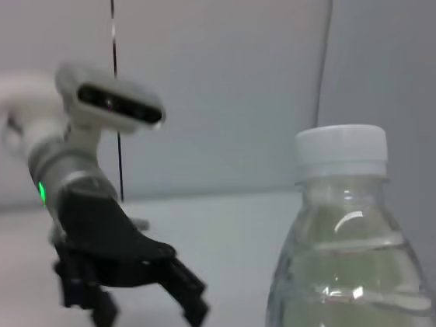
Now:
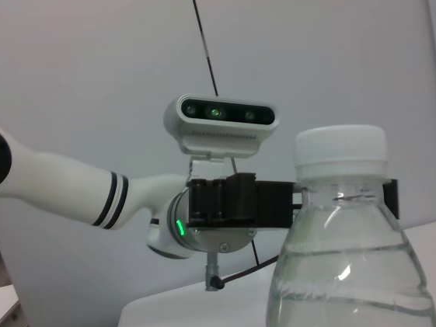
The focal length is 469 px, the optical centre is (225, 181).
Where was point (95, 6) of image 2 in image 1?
out of view
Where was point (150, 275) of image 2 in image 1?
[6, 183]
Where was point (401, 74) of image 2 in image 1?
[291, 46]
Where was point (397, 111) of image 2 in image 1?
[279, 80]
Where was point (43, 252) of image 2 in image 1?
out of view
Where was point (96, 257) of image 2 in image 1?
out of view
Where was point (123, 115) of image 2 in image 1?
[3, 10]
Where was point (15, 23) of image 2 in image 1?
out of view
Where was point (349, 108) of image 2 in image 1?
[238, 65]
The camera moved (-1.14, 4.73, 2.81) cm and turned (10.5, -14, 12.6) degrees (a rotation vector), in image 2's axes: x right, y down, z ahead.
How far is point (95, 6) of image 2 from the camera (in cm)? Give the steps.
Same point in image 1: out of view, so can't triangulate
Depth by eye ≈ 71.1 cm
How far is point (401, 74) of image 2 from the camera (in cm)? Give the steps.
Same point in image 1: (291, 46)
Lens distortion: small
With the camera's turn undone = (291, 46) rotated by (-10.5, 14, -12.6) degrees = (386, 106)
Disparity in y = 106 − 74 = 32 px
Pixels from centre = 106 − 181 = -75 px
Depth = (focal length × move down − pixels from centre × move ahead) ÷ disparity = (469 × 4.73 − (-75) × 2.81) ÷ 32 = (2218.37 − (-210.75)) ÷ 32 = 2429.12 ÷ 32 = 75.9 cm
